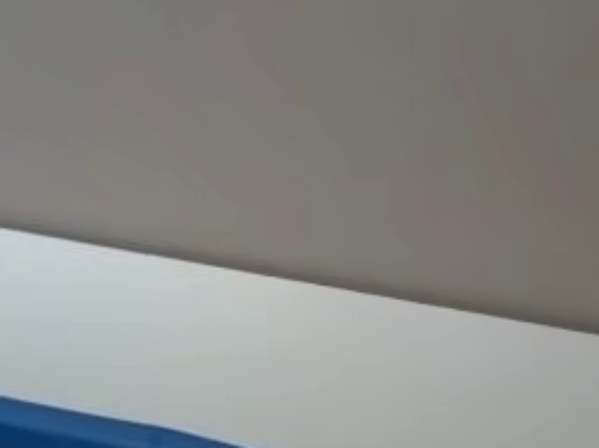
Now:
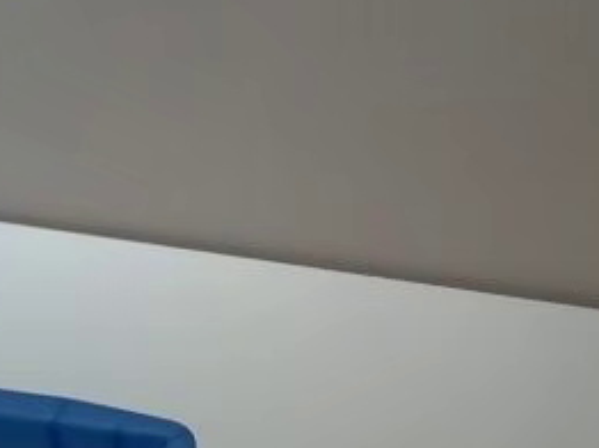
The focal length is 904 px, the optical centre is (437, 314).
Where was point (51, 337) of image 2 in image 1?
[131, 361]
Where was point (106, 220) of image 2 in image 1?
[183, 246]
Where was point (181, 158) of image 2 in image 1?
[260, 188]
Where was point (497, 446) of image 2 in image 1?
out of view
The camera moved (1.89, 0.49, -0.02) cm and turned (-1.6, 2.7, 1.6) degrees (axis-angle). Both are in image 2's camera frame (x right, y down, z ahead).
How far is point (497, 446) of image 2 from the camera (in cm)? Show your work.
Match in image 1: out of view, so can't triangulate
Estimated depth ~ 44.0 cm
